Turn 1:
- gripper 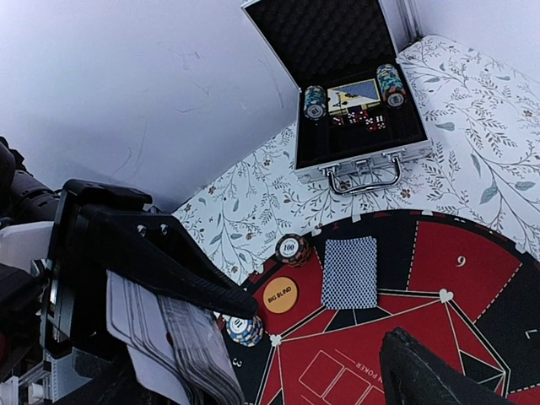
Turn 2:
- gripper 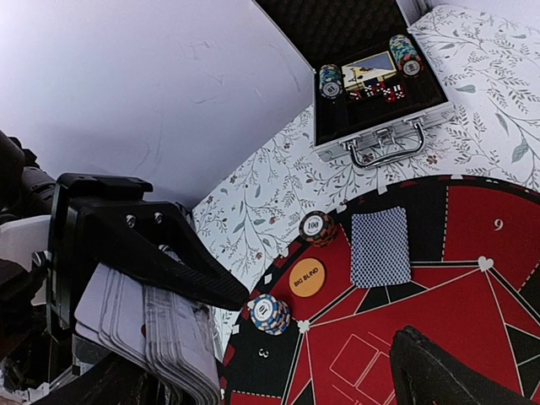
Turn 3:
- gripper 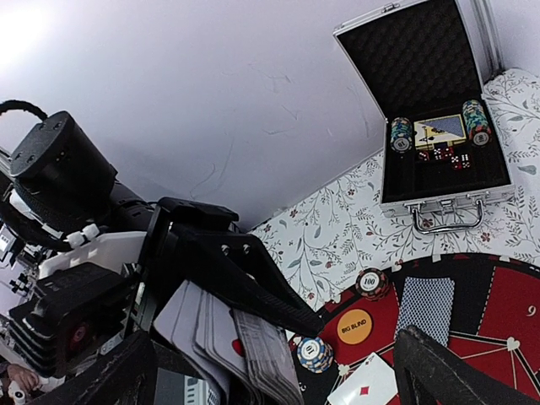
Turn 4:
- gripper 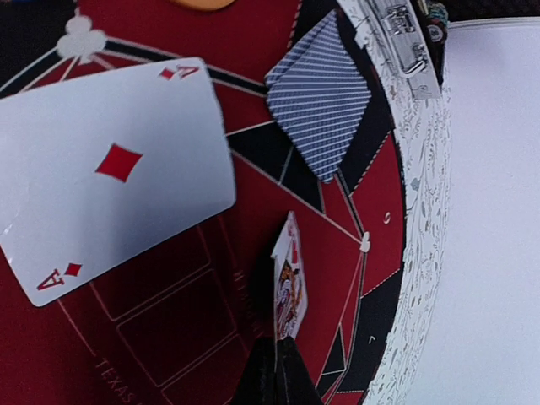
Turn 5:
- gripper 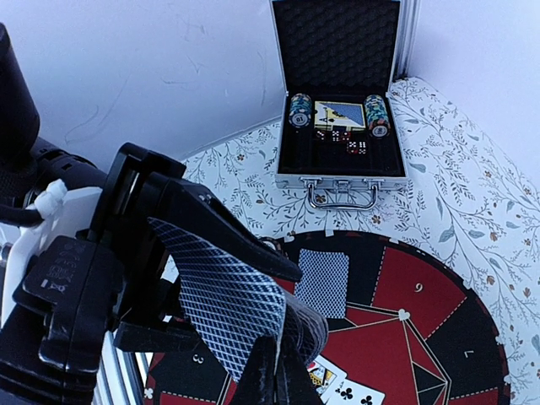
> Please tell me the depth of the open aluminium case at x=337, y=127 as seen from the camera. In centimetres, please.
The open aluminium case at x=337, y=127 sits 48.3 centimeters from the camera.
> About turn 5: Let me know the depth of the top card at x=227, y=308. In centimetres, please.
From where the picture was taken, the top card at x=227, y=308 is about 10.4 centimeters away.
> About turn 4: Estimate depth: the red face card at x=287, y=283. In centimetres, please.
Measured from the camera, the red face card at x=287, y=283 is 13.0 centimeters away.
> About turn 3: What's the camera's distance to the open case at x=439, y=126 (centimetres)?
The open case at x=439, y=126 appears at a camera distance of 42.5 centimeters.
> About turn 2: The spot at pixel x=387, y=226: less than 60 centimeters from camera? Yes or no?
Yes
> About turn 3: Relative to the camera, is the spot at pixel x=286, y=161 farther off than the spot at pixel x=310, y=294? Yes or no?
Yes
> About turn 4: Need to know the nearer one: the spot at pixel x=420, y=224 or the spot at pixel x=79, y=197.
Of the two, the spot at pixel x=420, y=224 and the spot at pixel x=79, y=197, the one nearest the camera is the spot at pixel x=79, y=197.
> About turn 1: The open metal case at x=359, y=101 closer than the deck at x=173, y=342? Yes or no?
No
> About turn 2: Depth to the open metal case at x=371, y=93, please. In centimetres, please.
By my estimate, the open metal case at x=371, y=93 is 41.0 centimeters from the camera.
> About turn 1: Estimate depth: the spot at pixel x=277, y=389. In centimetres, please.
The spot at pixel x=277, y=389 sits 29.3 centimeters from the camera.
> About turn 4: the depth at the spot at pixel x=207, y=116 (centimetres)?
The distance between the lens and the spot at pixel x=207, y=116 is 10.2 centimeters.
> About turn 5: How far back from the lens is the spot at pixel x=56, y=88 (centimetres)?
The camera sees the spot at pixel x=56, y=88 at a depth of 36.1 centimeters.
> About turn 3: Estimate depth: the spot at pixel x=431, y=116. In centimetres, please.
In camera coordinates, the spot at pixel x=431, y=116 has a depth of 45.0 centimeters.
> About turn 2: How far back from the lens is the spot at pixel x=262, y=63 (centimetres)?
The distance between the lens and the spot at pixel x=262, y=63 is 50.4 centimeters.
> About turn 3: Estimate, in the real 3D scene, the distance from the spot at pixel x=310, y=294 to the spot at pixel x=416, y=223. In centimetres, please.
The distance separating the spot at pixel x=310, y=294 and the spot at pixel x=416, y=223 is roughly 19.2 centimeters.
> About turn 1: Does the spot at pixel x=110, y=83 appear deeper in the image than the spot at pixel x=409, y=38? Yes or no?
No
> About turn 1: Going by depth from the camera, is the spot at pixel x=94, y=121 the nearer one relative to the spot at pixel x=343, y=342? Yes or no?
No
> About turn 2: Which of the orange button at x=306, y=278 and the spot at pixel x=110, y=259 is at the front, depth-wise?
Checking the orange button at x=306, y=278 against the spot at pixel x=110, y=259, the one with less depth is the spot at pixel x=110, y=259.
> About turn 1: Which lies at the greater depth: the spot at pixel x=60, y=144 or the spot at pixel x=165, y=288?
Comparing the spot at pixel x=165, y=288 and the spot at pixel x=60, y=144, the more distant object is the spot at pixel x=60, y=144.
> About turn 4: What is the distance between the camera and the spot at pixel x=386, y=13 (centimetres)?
Looking through the camera, the spot at pixel x=386, y=13 is about 21.7 centimeters away.
